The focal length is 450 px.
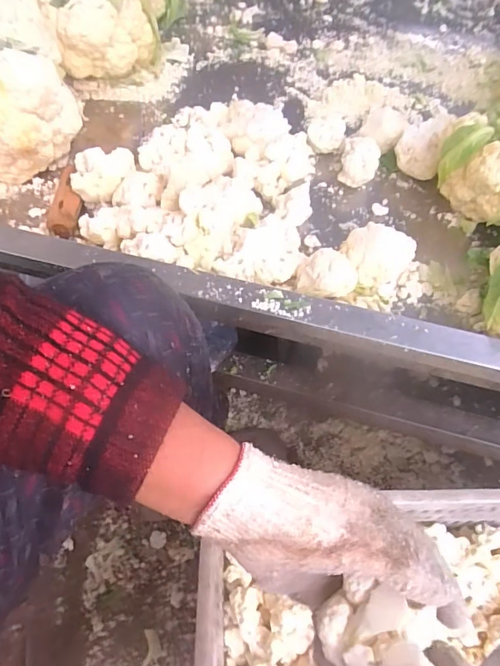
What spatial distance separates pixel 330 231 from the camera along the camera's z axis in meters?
0.551

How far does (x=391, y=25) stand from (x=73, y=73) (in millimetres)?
572

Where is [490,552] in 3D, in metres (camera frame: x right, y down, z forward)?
(0.299, 0.273, 0.565)

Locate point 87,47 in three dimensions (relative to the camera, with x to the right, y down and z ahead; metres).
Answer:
(-0.223, -0.391, 0.622)

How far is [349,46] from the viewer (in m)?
0.760

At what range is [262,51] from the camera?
29.31 inches

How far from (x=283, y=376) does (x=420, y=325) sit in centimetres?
24.2

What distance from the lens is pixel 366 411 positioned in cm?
58.7

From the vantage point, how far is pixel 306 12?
83.5 cm

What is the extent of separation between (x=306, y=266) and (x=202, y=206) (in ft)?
0.454

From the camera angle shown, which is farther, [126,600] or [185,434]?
[126,600]

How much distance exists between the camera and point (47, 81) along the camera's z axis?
50.3 cm

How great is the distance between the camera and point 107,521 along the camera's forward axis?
2.393 feet

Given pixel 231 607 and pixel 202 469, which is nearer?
pixel 202 469

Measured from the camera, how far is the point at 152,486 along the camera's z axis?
0.278m

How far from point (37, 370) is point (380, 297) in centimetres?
34.4

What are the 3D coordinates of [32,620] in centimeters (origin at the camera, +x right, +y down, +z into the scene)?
(-31.5, 41.6, 65.9)

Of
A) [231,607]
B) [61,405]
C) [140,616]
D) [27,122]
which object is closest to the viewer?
[61,405]

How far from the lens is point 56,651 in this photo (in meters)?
0.638

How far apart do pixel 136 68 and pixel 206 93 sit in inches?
4.37

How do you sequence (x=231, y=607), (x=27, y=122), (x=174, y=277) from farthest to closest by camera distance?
(x=231, y=607) > (x=27, y=122) > (x=174, y=277)

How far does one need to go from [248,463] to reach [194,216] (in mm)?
311

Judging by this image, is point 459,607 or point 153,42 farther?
point 153,42
